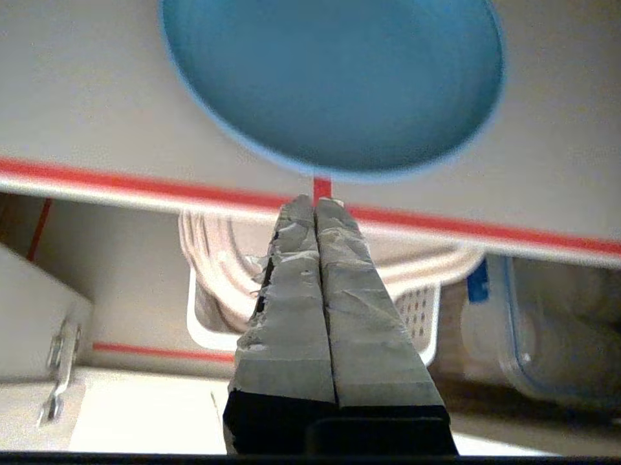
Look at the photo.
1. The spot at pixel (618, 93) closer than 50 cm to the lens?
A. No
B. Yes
B
